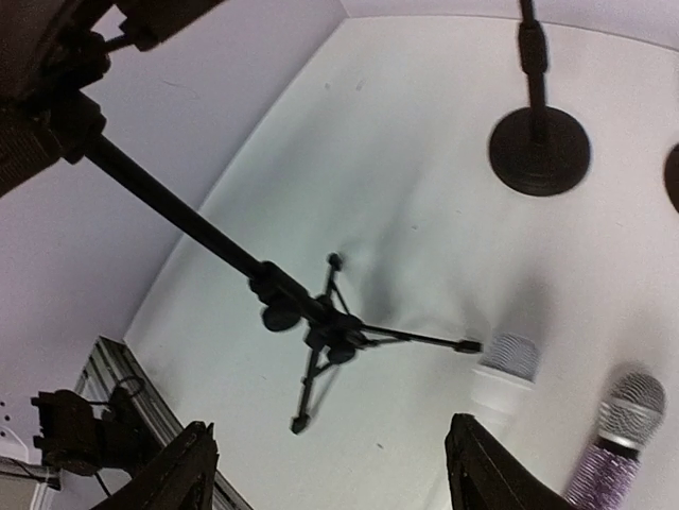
The estimated distance from the tripod legs located at [331, 342] to the point at [592, 383] is 20.9cm.
The tripod legs located at [331, 342] lies at roughly 25.8cm from the camera.
The point at [626, 80] is at a depth of 29.6cm.
In the comparison between the point at [520, 471] and the point at [286, 354], the closer to the camera is the point at [520, 471].
Taking depth into account, the point at [520, 471] and the point at [596, 151] are 35.3cm apart.
The actual distance between the point at [286, 354] and the point at [626, 80] is close to 50.1cm.
From where the picture was taken, the point at [301, 103] is about 53.9cm away.
